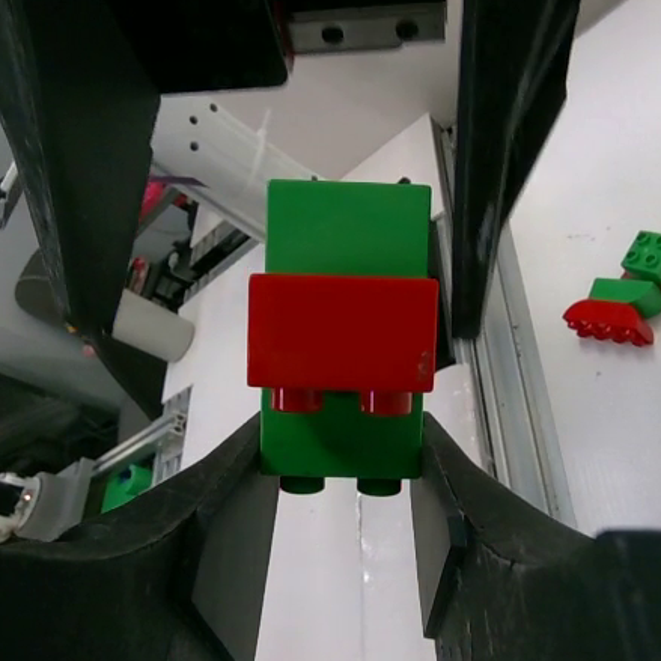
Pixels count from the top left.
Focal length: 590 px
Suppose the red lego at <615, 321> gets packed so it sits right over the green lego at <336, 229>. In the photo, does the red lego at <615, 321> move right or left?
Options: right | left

left

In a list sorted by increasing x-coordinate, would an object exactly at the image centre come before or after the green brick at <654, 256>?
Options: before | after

before

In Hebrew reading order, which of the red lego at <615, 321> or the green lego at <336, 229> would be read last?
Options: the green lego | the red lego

the green lego

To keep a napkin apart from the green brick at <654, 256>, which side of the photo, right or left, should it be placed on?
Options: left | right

left

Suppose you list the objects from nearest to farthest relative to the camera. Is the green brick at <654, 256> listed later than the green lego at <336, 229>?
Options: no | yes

yes

